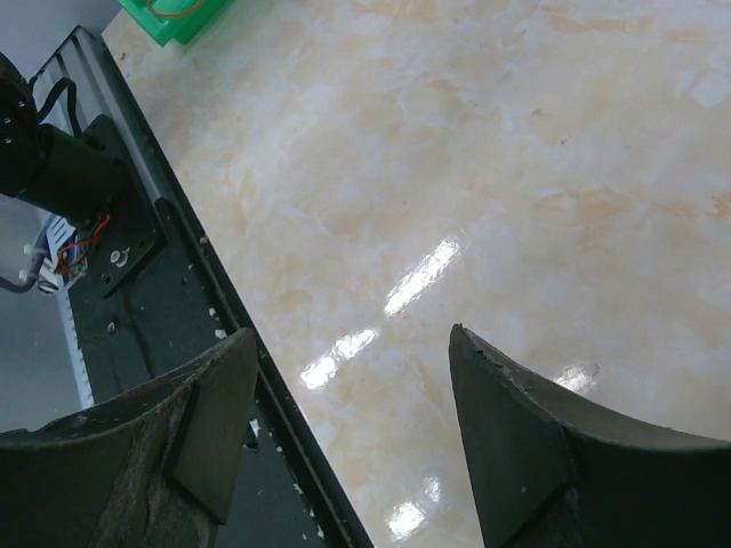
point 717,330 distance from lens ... 16.7 centimetres
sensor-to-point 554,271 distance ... 20.2 centimetres
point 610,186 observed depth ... 20.1 centimetres
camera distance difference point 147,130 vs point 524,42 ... 16.1 centimetres
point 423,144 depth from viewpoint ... 25.6 centimetres
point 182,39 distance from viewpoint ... 40.1 centimetres
